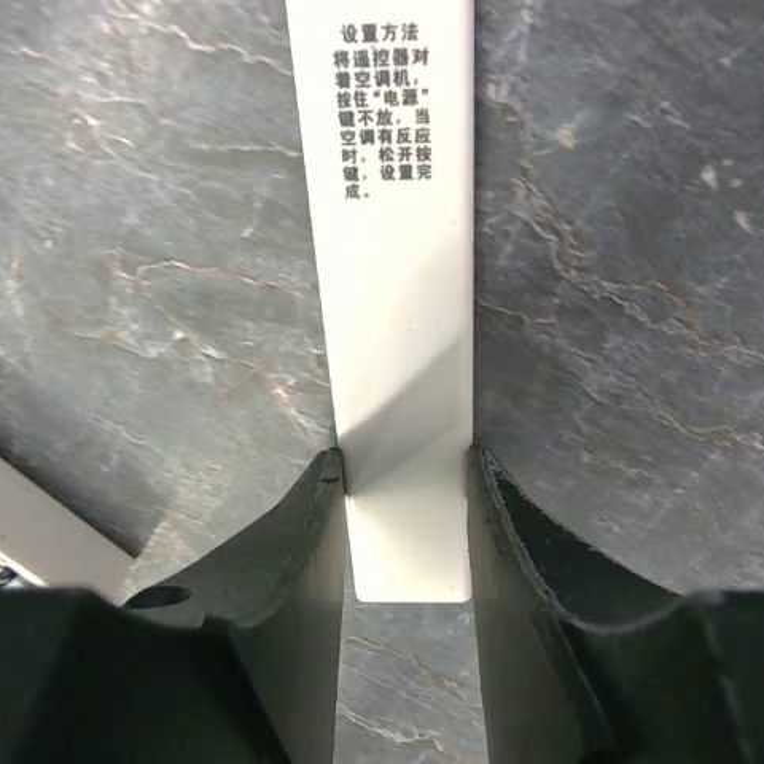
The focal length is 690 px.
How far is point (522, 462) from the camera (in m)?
0.151
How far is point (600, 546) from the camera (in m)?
0.162
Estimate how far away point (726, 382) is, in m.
0.137
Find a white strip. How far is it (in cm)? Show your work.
Pixel: (392, 214)
Edges: (322, 300), (471, 300)
Size in the image = 471 - 322 = 149 px
True size: about 2.8 cm
Distance = focal length * true size / size in the image = 690 * 2.8 / 149 = 13.0 cm
